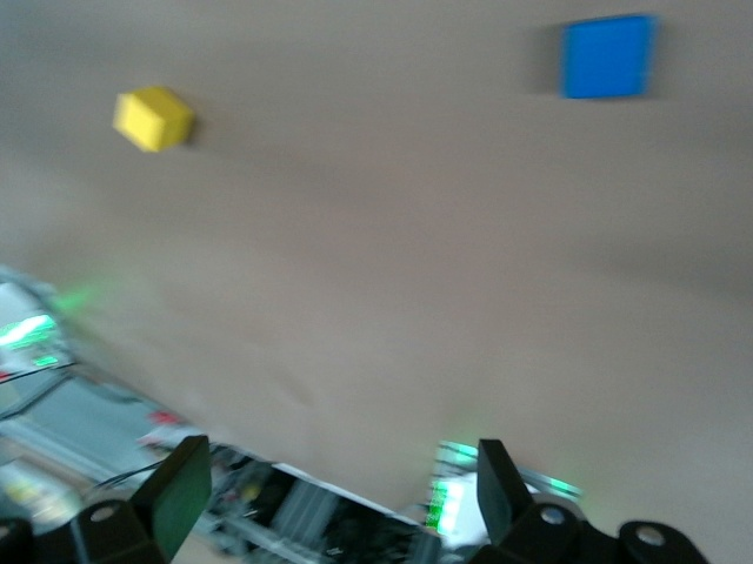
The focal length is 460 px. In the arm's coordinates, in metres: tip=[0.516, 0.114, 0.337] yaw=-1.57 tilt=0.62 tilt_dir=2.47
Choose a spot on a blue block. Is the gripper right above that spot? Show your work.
Blue block: pixel (607, 52)
Spot straight below the gripper: (510, 162)
Offset right in the picture ≈ 0.058 m
Offset up in the picture ≈ 0.100 m
Picture right, in the arm's axes = (cos(yaw), sin(yaw)) = (cos(-1.57), sin(-1.57)) = (0.001, -1.000)
Picture up, in the arm's axes = (-sin(yaw), cos(yaw)) = (1.000, 0.001)
Move = offset right × picture right + offset up × picture up = 0.058 × (0.001, -1.000) + 0.100 × (1.000, 0.001) = (0.100, -0.058) m
Goal = tip + move = (0.516, 0.114) + (0.100, -0.058) = (0.616, 0.056) m
Distance to move = √(0.100² + (-0.058)²) = 0.116 m
Lined up (within 0.02 m)? 0.116 ≥ 0.02, so no
